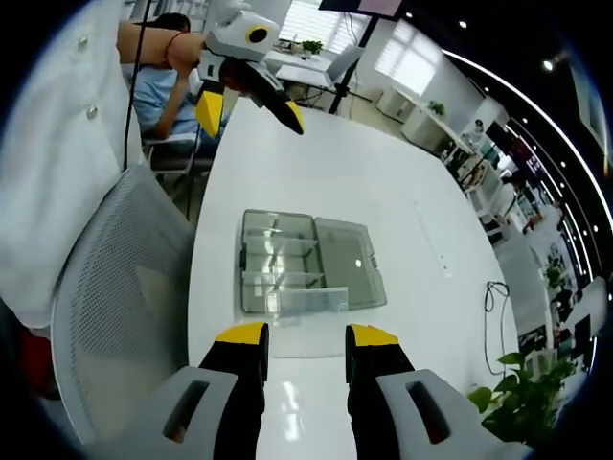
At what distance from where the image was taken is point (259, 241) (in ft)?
1.09

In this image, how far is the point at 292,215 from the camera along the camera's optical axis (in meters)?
0.33

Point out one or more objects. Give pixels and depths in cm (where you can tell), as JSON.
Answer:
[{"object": "grey mesh chair", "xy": [125, 317]}, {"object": "loose clear divider", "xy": [311, 302]}, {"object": "box", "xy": [306, 260], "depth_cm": 33.7}]

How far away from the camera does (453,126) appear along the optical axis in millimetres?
4148

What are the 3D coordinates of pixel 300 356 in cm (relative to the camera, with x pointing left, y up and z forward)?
(1.0, -17.4, 25.4)

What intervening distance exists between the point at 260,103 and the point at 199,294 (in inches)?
11.02

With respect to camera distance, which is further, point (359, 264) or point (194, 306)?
point (359, 264)

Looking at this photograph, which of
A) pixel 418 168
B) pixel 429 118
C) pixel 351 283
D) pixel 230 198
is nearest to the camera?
pixel 351 283

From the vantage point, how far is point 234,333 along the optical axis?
0.289 ft

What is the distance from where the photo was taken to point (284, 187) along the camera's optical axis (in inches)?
16.76

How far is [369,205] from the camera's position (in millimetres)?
485

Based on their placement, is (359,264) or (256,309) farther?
(359,264)

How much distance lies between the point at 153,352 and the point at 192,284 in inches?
4.76

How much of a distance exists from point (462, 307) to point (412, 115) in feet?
13.12

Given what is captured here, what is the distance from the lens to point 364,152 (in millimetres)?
645

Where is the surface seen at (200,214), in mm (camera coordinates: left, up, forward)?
(190, 37, 326)

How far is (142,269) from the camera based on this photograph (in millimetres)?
195

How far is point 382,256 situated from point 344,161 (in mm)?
310
